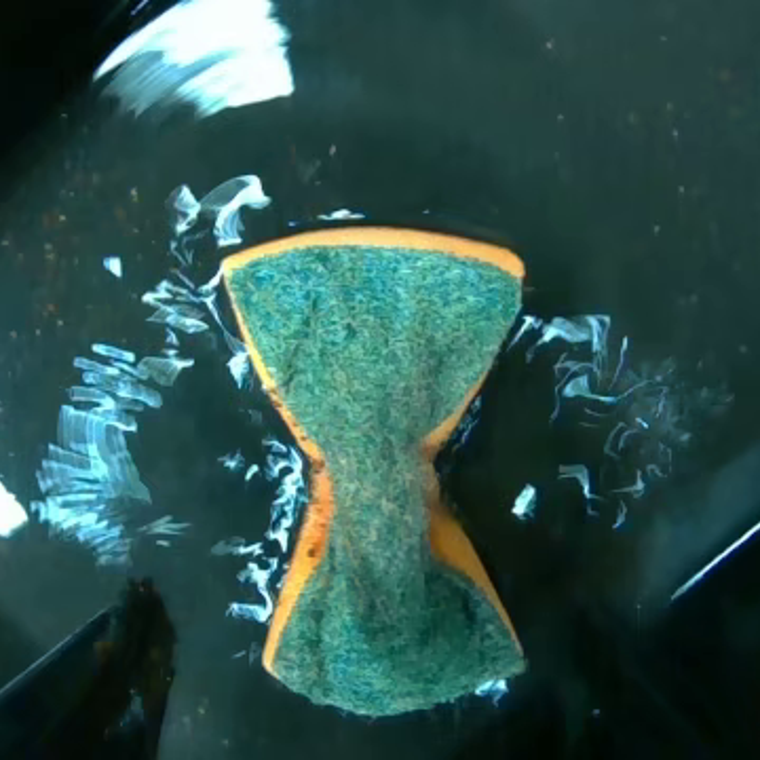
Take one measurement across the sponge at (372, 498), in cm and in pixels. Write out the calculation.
Real size ~ 9.3 cm
Endpoints: (372, 229), (372, 714)
Size in pixels = 714 - 229 = 485 px
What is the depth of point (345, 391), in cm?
12.1
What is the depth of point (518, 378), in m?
0.15
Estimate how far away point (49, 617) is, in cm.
16.1
